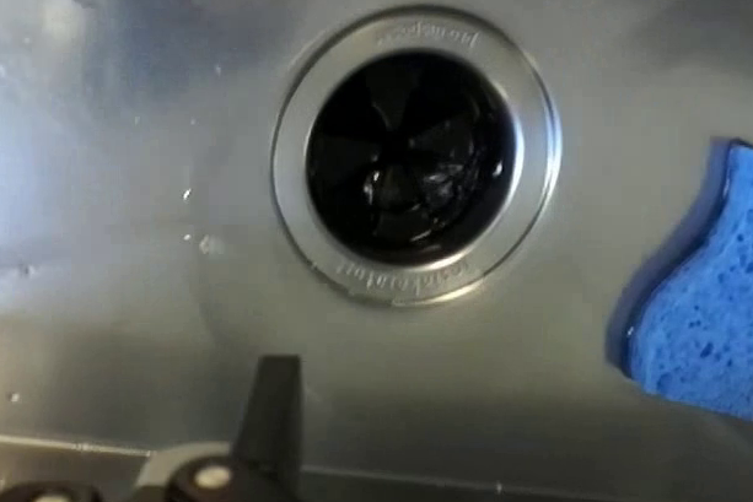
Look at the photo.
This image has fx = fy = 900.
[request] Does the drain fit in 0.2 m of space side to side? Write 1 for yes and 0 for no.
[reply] 1
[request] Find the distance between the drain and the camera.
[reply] approximately 0.394 m
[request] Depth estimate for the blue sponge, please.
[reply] approximately 0.388 m
